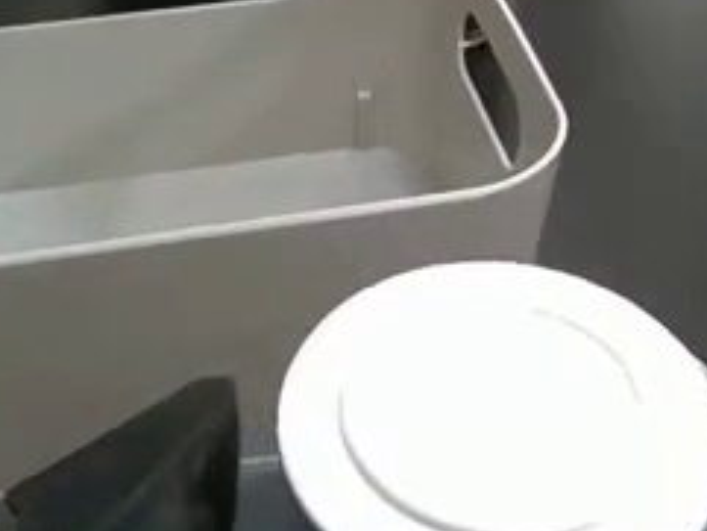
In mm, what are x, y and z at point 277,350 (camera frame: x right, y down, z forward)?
(-15, 17, 190)

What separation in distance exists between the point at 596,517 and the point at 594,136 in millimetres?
258

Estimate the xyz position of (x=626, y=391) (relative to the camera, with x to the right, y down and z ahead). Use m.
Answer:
(0.028, 0.013, 0.094)

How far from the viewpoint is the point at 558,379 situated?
95 millimetres

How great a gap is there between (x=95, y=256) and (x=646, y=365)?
102mm

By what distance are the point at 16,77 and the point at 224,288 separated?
0.481ft

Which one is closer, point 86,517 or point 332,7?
point 86,517

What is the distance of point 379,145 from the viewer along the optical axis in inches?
12.18

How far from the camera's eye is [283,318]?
184 mm

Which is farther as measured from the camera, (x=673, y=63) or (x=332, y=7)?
(x=673, y=63)

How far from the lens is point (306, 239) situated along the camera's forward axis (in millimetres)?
172

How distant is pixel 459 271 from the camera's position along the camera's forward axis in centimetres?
11.0

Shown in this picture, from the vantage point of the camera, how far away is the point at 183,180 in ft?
1.01

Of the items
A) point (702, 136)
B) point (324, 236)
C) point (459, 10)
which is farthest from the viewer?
point (702, 136)

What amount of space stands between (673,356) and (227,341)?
0.10m

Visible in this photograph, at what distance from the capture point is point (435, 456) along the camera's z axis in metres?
0.09

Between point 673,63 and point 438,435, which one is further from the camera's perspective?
point 673,63

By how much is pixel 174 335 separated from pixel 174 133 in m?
0.14

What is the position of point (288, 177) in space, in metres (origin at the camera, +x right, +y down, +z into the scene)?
(-0.020, -0.028, 0.306)

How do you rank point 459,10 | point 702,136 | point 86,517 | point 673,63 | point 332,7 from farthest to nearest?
point 673,63 > point 702,136 > point 332,7 > point 459,10 > point 86,517

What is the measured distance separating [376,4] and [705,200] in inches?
4.72

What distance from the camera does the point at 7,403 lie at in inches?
7.34

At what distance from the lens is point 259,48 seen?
11.39 inches
